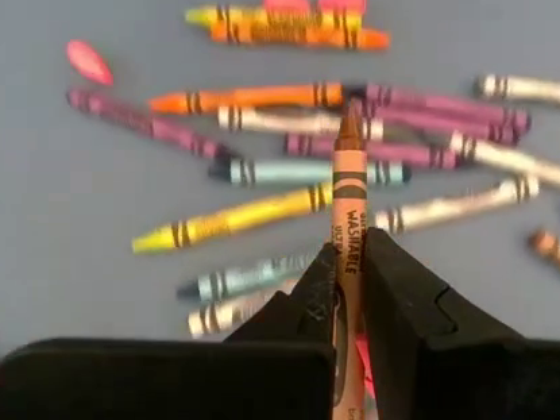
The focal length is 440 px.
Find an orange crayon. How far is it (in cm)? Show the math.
Pixel: (320, 93)
Opposite edges: (149, 103), (344, 92)
Apparent span = sqrt((344 - 149)^2 + (103 - 92)^2) = 195 px
Real span ≈ 9.4 cm
Distance = focal length * real span / apparent span = 440 * 9.4 / 195 = 21.2 cm
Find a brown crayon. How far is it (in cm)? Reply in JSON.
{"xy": [350, 155], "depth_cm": 10.5}
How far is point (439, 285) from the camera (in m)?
0.076
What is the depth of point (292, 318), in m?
0.065
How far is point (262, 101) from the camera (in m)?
0.209
